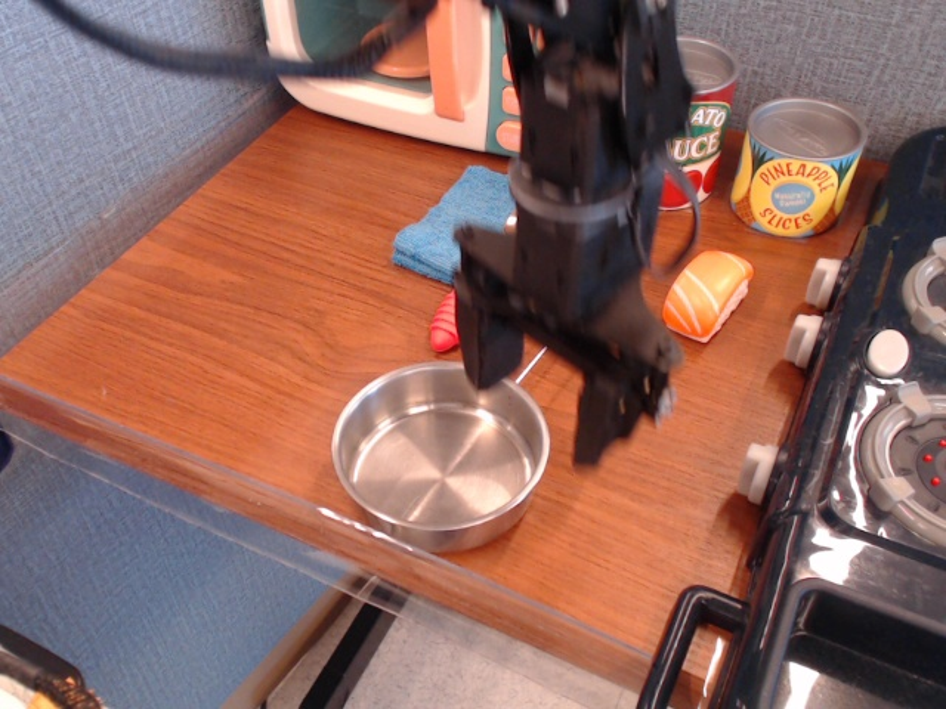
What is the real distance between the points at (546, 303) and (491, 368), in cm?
6.2
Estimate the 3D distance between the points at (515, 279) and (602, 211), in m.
0.052
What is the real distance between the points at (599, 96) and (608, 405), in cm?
10.6
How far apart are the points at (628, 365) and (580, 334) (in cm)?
2.8
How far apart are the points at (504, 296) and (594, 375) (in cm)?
5.1
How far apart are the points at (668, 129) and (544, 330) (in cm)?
9.0
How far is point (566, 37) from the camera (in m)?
0.211
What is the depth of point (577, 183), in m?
0.269
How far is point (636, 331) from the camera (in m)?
0.301
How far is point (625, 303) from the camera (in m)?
0.311
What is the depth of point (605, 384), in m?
0.305
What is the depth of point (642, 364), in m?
0.305
